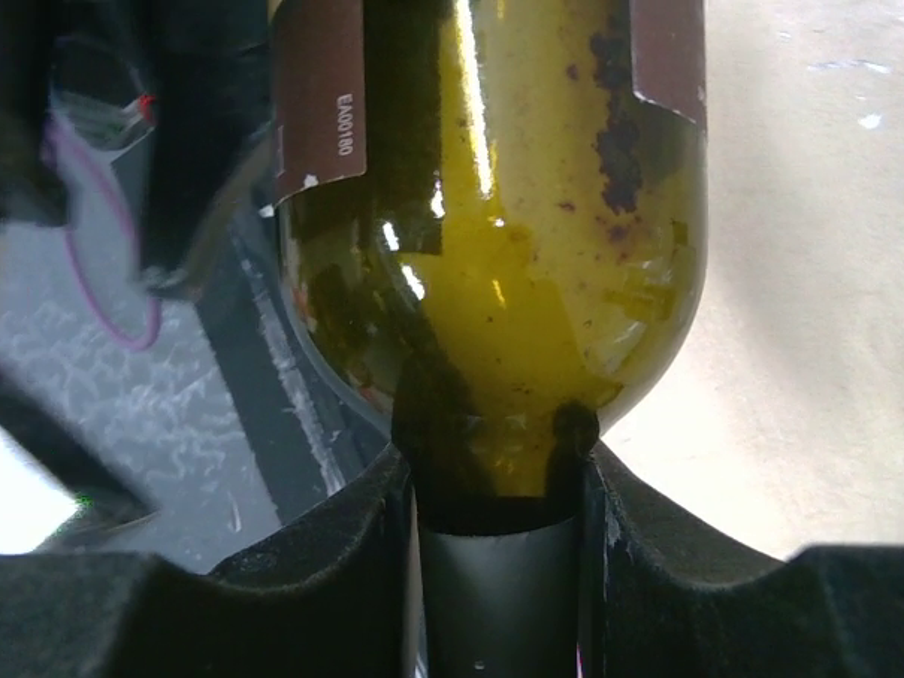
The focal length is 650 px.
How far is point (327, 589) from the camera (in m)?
0.062
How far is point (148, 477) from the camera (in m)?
0.425
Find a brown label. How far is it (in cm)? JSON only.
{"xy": [319, 41], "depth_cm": 9.1}
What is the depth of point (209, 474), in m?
0.408
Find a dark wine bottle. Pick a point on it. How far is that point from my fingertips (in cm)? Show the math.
Where the fingertips would meet: pixel (498, 435), depth ~ 15.0 cm
Dark wine bottle: pixel (495, 262), depth ~ 8.8 cm
Forward = object depth - fingertip depth = 8.8 - 15.0 = -6.2 cm
Right of the fingertips ~ 0.0 cm
Down from the fingertips ~ -3.0 cm
Total distance = sqrt(forward**2 + right**2 + down**2) = sqrt((-6.2)**2 + 0.0**2 + (-3.0)**2) = 6.9 cm
